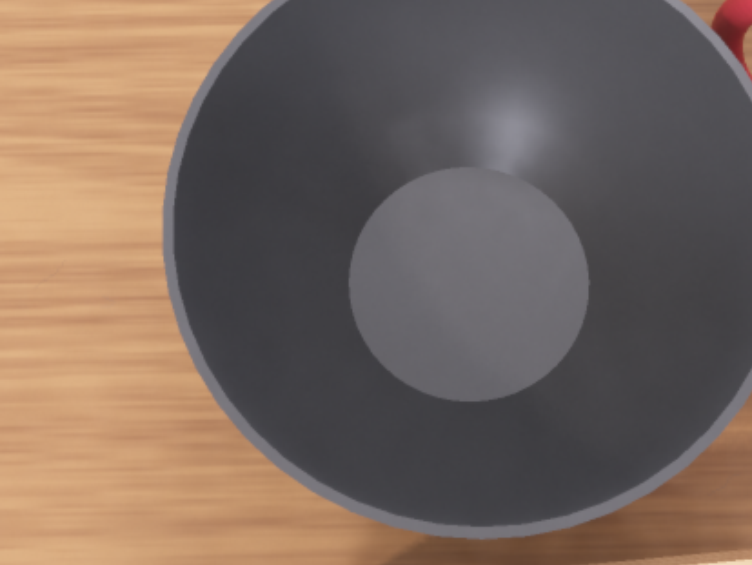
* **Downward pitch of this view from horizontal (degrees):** 77 degrees
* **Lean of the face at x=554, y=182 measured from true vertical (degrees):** 50 degrees
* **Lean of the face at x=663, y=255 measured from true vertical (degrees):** 41 degrees
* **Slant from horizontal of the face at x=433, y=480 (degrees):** 58 degrees
